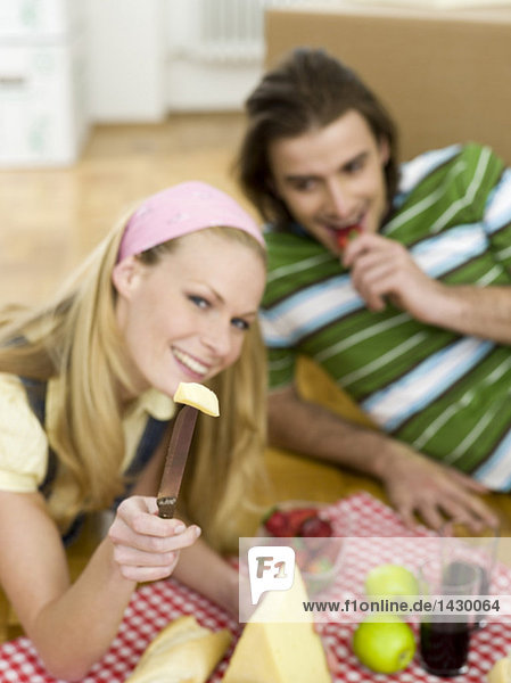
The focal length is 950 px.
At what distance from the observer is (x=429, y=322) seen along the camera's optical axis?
5.46 ft

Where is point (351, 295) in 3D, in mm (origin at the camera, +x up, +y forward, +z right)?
(86, 1776, 178)

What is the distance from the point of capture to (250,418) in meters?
1.47

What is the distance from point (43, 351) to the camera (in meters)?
1.35

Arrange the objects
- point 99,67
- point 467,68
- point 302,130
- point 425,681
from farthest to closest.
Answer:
point 99,67 → point 467,68 → point 302,130 → point 425,681

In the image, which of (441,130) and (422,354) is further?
(441,130)

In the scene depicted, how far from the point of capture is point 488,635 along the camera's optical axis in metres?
1.30

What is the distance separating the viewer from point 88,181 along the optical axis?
4.23 metres

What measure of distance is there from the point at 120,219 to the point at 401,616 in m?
0.68

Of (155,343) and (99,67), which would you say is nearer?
(155,343)

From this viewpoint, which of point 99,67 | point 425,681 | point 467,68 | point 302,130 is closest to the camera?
point 425,681

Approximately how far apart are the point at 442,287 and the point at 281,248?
0.32m

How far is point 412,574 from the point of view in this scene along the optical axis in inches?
52.3

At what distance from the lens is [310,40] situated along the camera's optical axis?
217cm

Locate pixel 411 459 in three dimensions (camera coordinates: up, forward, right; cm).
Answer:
(-22, 175, 29)

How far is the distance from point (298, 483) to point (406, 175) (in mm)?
629

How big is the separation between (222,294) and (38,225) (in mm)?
2508

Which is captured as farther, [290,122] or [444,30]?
[444,30]

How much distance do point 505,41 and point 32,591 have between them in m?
1.45

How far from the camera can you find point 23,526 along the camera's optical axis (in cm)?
120

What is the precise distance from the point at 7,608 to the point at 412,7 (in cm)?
157

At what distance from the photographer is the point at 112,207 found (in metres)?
3.82

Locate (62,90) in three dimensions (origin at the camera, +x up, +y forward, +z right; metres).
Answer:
(1.16, 4.39, -0.89)
